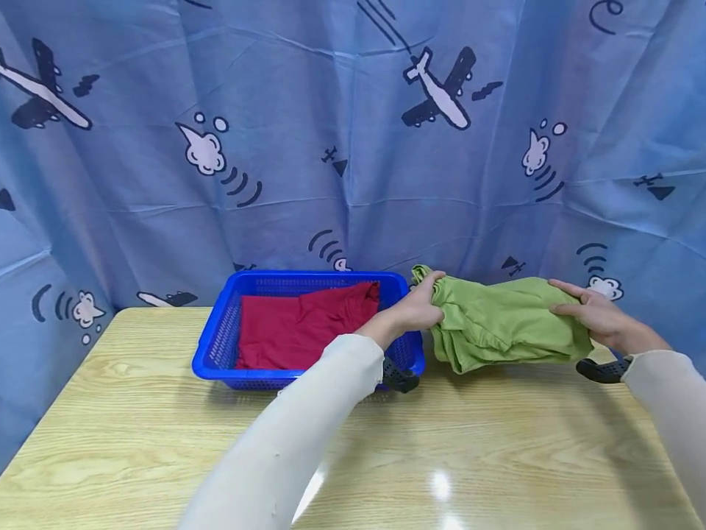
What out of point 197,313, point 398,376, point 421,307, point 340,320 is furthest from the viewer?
point 197,313

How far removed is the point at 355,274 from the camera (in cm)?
72.0

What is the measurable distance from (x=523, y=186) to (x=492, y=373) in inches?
15.37

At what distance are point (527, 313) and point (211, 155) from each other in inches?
23.30

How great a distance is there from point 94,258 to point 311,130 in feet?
1.68

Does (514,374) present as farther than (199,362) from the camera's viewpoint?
Yes

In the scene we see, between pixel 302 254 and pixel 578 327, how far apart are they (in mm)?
507

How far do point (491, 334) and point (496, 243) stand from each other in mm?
235

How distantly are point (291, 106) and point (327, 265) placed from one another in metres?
0.34

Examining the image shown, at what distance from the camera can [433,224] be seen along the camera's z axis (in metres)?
0.69

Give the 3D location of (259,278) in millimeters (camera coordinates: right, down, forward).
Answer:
(-191, 31, 719)

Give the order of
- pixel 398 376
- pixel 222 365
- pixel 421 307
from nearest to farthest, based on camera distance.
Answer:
pixel 398 376, pixel 421 307, pixel 222 365

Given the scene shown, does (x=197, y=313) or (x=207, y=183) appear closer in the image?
(x=207, y=183)

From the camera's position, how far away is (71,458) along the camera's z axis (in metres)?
0.50

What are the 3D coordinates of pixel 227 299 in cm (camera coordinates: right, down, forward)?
(-22.9, 6.9, 64.3)

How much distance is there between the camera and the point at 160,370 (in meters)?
0.64

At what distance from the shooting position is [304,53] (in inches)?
20.07

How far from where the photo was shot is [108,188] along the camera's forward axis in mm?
620

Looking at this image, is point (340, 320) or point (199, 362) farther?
point (340, 320)

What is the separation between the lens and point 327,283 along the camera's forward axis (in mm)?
732

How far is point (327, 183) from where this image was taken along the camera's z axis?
63.4 cm

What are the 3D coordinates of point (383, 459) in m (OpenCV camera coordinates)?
(0.045, 0.315, 0.513)

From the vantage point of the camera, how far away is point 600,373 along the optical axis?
1.483 feet
